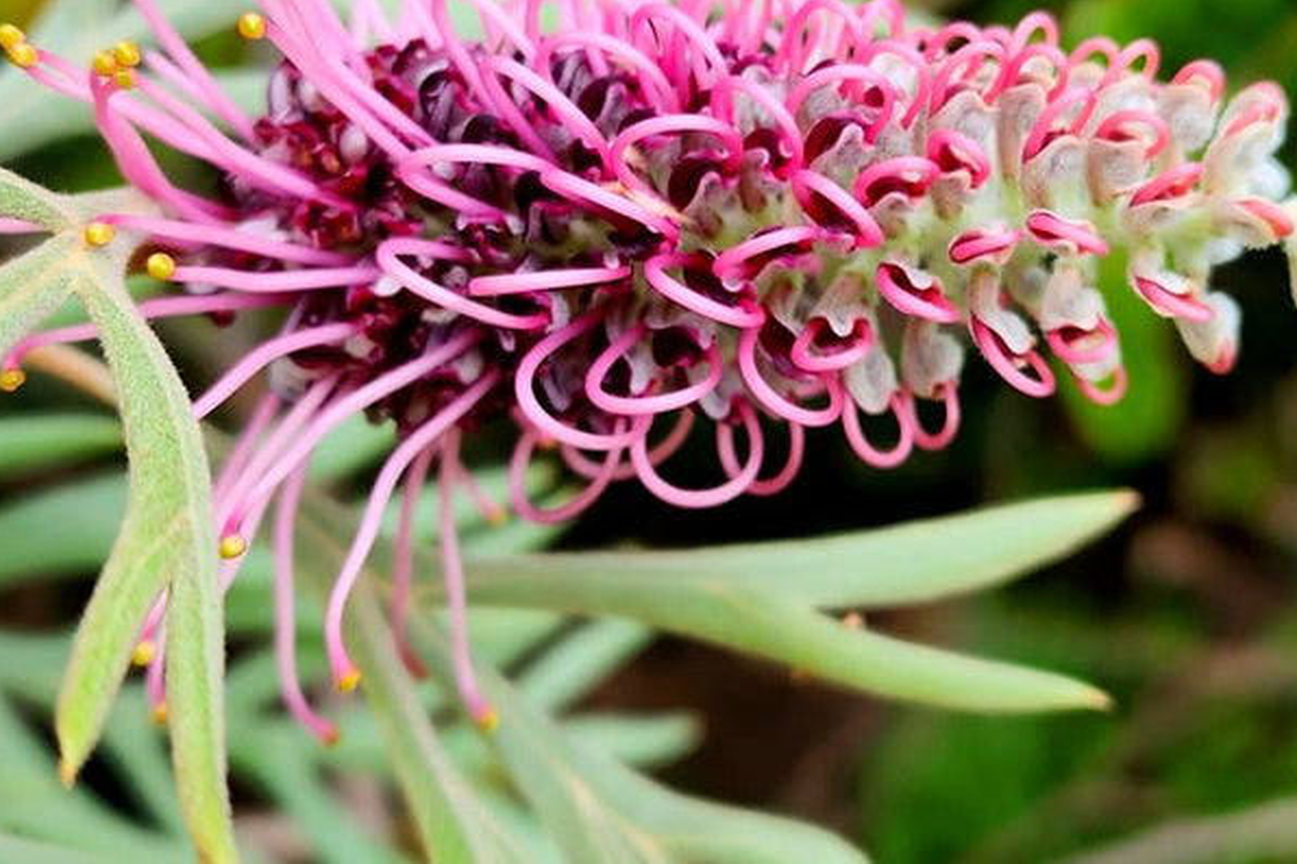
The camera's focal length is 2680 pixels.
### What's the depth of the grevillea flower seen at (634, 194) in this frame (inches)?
about 6.0 in

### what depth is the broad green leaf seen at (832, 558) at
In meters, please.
about 0.172 m

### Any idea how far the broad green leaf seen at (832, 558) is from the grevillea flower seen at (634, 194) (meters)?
about 0.032 m

